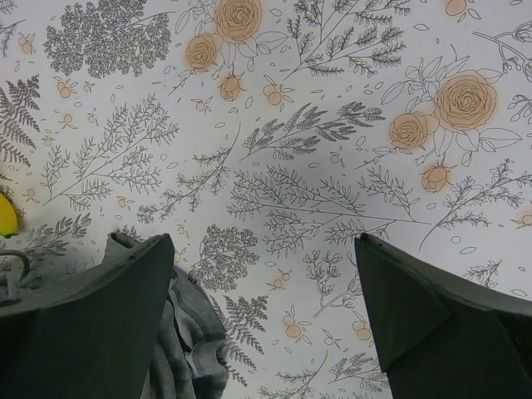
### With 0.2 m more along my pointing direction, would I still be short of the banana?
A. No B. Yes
A

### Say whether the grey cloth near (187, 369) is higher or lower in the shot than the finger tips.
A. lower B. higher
A

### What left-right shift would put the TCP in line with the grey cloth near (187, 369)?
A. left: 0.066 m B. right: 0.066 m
A

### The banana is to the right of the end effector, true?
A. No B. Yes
A

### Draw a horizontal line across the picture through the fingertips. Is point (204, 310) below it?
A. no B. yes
B

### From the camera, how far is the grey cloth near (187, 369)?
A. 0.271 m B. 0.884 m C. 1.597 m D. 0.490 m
A

